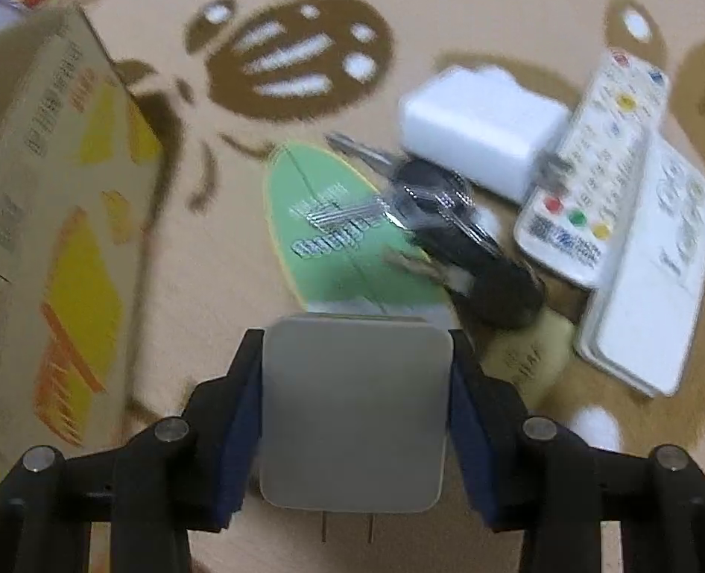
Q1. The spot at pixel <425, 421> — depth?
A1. The camera's distance to the spot at pixel <425, 421> comes out to 10.4cm.

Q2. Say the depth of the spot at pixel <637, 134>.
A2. The camera is separated from the spot at pixel <637, 134> by 18.1cm.

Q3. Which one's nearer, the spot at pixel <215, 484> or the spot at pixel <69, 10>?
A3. Of the two, the spot at pixel <215, 484> and the spot at pixel <69, 10>, the one nearest the camera is the spot at pixel <215, 484>.

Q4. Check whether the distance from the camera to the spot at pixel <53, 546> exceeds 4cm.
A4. Yes.

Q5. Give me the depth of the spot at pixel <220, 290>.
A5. The distance between the lens and the spot at pixel <220, 290> is 20.2cm.

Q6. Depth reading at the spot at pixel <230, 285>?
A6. The spot at pixel <230, 285> has a depth from the camera of 20.2cm.

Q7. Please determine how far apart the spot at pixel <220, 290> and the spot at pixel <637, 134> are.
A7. Measured point to point, the spot at pixel <220, 290> and the spot at pixel <637, 134> are 21.0cm apart.

